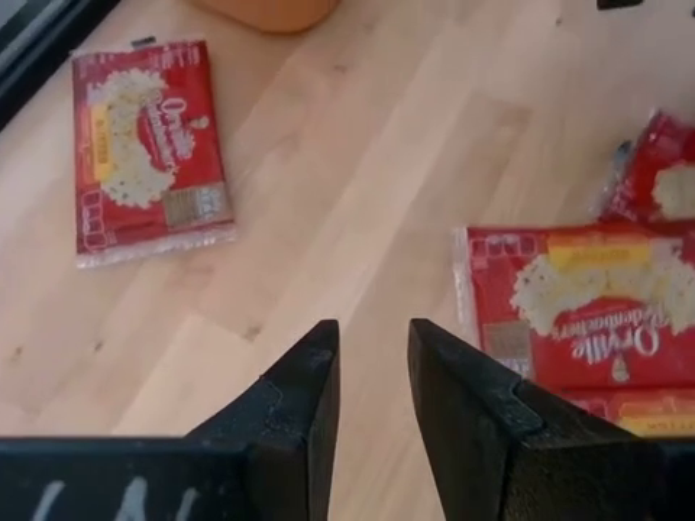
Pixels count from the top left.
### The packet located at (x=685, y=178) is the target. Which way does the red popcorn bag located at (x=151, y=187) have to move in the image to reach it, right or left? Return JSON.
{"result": "right"}

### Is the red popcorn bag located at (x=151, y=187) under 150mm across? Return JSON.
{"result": true}

